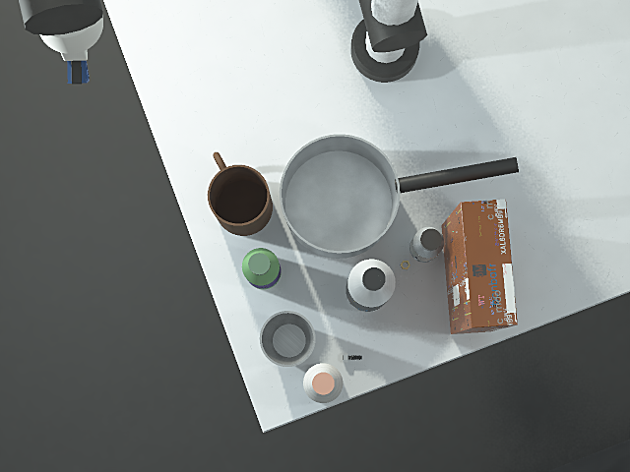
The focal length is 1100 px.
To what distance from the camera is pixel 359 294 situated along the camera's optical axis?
4.816 ft

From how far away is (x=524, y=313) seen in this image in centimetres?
161.9

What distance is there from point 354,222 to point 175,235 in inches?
37.59

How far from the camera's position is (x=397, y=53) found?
5.234ft

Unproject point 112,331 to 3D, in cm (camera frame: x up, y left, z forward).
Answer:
(-21.7, 45.7, 248.2)

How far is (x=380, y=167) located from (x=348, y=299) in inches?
7.96

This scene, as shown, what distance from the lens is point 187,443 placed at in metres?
2.450

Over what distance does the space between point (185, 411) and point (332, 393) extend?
1030 mm

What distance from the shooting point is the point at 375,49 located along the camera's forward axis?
1499mm

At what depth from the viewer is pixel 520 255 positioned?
5.347 feet

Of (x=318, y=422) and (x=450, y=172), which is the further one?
(x=318, y=422)

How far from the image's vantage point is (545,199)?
1640 mm

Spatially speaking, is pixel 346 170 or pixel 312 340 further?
pixel 346 170

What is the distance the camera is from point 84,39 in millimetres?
1181

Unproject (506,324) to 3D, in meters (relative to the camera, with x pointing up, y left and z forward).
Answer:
(-0.112, -0.243, 1.395)

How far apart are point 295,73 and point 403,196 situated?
0.814 ft

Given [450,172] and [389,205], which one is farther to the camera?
[389,205]
